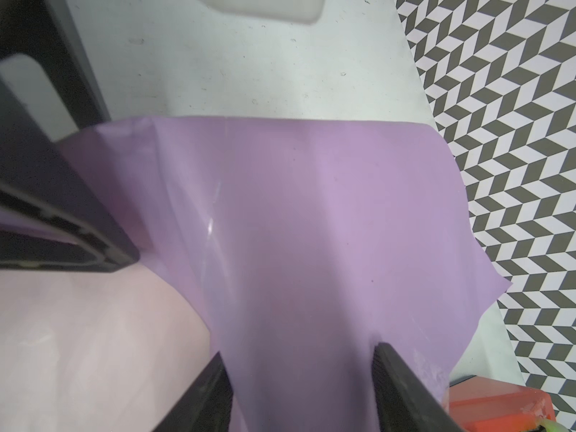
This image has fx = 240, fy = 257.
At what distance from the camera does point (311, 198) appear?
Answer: 9.7 cm
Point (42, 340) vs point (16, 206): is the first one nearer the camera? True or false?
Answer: False
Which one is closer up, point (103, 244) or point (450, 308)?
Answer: Point (103, 244)
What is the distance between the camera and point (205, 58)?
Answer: 19.4 cm
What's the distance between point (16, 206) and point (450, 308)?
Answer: 17.4 cm
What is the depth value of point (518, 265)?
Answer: 42.8 cm
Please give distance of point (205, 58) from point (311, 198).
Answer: 16.8 cm
